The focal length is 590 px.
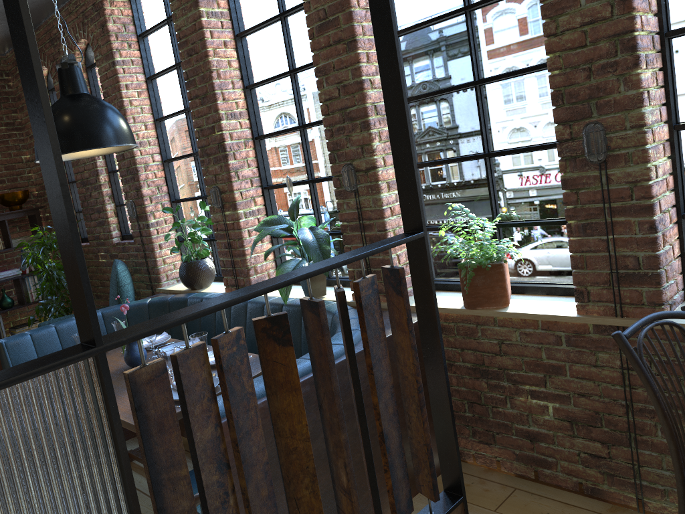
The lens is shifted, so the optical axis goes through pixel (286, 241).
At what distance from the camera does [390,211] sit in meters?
3.05

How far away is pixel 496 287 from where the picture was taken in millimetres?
2638

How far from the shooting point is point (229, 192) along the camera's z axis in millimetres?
3935

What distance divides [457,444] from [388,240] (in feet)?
1.58

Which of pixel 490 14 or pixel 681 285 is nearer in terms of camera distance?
pixel 681 285

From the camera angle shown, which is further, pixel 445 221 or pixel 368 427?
pixel 445 221

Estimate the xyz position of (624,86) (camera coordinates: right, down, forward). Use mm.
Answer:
(1195, -549, 2087)

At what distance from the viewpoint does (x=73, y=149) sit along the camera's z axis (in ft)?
9.37

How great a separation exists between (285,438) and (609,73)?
1.86m

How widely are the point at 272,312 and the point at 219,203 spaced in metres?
0.87

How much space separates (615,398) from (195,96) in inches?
117

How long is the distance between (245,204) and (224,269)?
514 mm

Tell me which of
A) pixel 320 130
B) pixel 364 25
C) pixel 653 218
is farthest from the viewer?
pixel 320 130

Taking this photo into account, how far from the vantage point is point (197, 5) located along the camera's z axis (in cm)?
375

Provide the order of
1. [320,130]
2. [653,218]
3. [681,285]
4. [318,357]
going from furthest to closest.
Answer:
[320,130], [681,285], [653,218], [318,357]

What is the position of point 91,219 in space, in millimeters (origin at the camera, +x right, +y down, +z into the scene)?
(-1856, -208, 5603)

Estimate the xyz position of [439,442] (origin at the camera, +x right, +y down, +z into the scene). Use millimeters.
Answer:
(341, 446, 1312)

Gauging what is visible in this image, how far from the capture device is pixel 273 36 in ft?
12.2

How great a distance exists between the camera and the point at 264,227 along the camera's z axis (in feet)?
11.8

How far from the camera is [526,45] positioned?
2593 millimetres

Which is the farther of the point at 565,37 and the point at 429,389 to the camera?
the point at 565,37

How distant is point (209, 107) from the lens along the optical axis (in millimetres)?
3876

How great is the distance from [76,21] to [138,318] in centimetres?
259
